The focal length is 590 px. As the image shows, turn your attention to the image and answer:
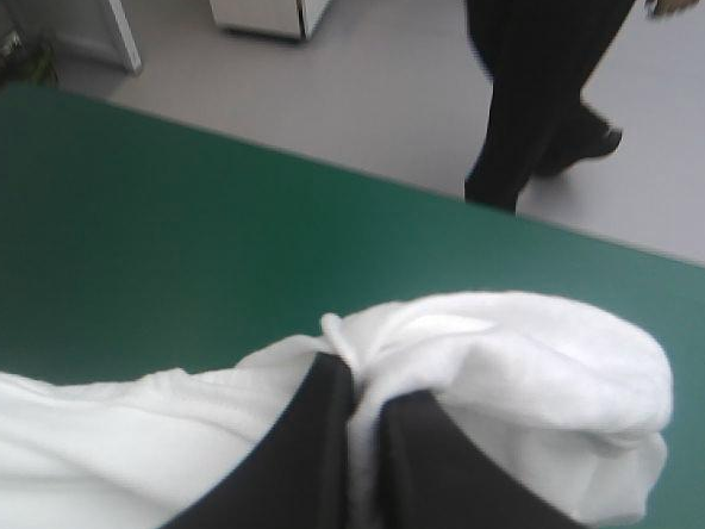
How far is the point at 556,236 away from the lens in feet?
2.290

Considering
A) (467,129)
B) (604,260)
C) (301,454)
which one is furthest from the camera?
(467,129)

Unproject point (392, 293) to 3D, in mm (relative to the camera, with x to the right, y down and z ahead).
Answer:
(44, 32, 658)

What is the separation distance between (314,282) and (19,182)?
433 millimetres

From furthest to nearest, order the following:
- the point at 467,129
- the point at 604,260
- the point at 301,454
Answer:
the point at 467,129
the point at 604,260
the point at 301,454

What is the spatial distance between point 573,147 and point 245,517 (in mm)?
1740

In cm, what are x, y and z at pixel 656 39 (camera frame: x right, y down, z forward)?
(120.2, -88.8, 230.5)

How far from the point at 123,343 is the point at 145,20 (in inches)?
87.20

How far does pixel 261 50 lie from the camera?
7.501ft

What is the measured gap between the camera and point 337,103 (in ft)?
6.828

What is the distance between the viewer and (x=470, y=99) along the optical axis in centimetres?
209.0

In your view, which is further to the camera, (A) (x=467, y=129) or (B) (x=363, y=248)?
(A) (x=467, y=129)

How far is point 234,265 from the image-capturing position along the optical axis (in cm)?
68.8

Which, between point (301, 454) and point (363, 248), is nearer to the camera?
point (301, 454)

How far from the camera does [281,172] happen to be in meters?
0.782

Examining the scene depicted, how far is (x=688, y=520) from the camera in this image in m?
0.512

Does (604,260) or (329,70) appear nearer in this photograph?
(604,260)

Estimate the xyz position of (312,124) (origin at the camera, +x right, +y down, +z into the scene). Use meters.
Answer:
(-0.138, -0.484, 2.010)

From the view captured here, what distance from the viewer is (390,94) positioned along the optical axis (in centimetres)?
210.6

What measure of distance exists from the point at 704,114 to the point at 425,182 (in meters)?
1.034

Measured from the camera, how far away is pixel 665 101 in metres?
2.078

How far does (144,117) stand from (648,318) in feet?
2.341

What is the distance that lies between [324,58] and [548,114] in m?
1.322
